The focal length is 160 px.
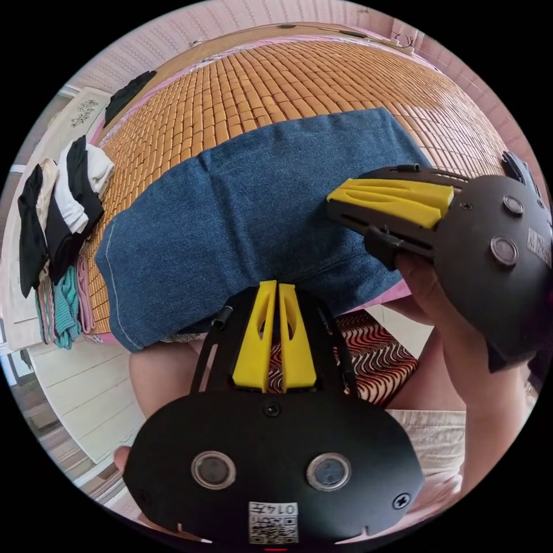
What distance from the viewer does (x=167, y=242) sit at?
22.1cm

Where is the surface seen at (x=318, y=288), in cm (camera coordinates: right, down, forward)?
(5.1, 0.9, 20.1)

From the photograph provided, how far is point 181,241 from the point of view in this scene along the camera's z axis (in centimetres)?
22.0

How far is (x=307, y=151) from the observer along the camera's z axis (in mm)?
200

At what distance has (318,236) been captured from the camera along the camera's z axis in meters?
0.199

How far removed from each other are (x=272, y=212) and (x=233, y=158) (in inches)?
4.86

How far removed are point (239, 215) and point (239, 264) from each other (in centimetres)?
7.1

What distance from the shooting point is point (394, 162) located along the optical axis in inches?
7.11

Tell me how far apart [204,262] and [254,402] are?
0.694 feet

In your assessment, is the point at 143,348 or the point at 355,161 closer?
the point at 355,161

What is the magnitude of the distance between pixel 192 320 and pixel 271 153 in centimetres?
28.5

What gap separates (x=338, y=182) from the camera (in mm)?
198

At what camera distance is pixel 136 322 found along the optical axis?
22.1 centimetres

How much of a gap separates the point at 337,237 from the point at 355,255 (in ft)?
0.105

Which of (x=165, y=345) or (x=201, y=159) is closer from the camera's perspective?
(x=201, y=159)

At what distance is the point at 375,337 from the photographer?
362 mm

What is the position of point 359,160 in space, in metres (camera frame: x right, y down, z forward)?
(0.125, -0.186, 0.190)

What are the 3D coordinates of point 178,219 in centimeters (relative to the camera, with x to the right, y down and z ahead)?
(-16.2, -9.9, 22.2)

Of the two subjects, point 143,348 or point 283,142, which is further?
point 143,348

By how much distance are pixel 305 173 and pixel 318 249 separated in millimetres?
117

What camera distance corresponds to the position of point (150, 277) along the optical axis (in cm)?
22.2
